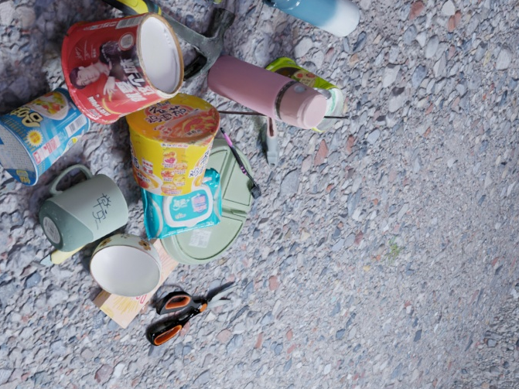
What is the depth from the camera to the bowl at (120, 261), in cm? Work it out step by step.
Edge pixels: (89, 265), (160, 265)
Actual size parallel to the image plane ≈ 11.3 cm
Apparent size = 160 − 89 = 71 px
Focal length ≈ 710 px
Distance = focal length × actual size / apparent size = 710 × 11.3 / 71 = 113.0 cm
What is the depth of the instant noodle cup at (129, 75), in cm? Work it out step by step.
Edge pixels: (61, 67), (183, 67)
Actual size parallel to the image plane ≈ 15.6 cm
Apparent size = 183 − 61 = 122 px
Distance = focal length × actual size / apparent size = 710 × 15.6 / 122 = 90.8 cm
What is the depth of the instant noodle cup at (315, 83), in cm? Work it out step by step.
Edge pixels: (278, 58), (330, 127)
Actual size parallel to the image plane ≈ 14.9 cm
Apparent size = √((330 − 278)² + (127 − 58)²) = 86 px
Distance = focal length × actual size / apparent size = 710 × 14.9 / 86 = 123.0 cm
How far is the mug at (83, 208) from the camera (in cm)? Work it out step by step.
Edge pixels: (40, 226), (117, 185)
Actual size parallel to the image plane ≈ 12.5 cm
Apparent size = √((117 − 40)² + (226 − 185)²) = 87 px
Distance = focal length × actual size / apparent size = 710 × 12.5 / 87 = 102.0 cm
